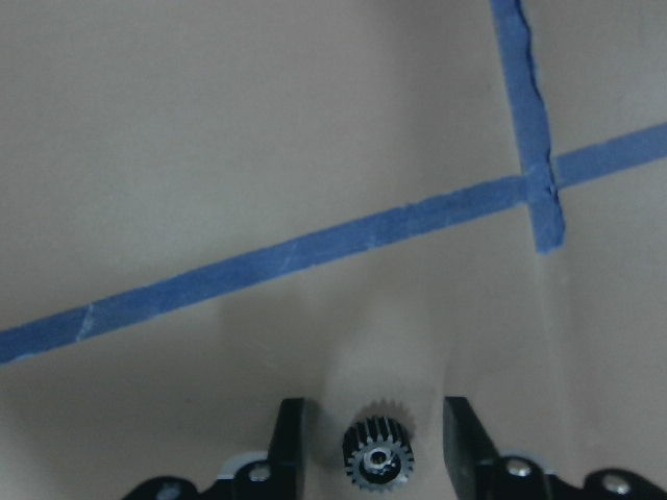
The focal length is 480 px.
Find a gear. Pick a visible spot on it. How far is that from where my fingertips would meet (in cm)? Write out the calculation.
Where the fingertips would meet: pixel (373, 425), depth ≈ 16.0 cm
Gear: pixel (378, 457), depth ≈ 15.5 cm
Forward = object depth − fingertip depth = 15.5 − 16.0 = -0.5 cm
Right of the fingertips ≈ 0.1 cm
Down from the fingertips ≈ 0.9 cm
Straight-line distance = √(forward² + right² + down²) = √((-0.5)² + 0.1² + 0.9²) = 1.0 cm
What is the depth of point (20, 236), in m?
0.135
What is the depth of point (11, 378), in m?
0.145
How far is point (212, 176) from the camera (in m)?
0.134
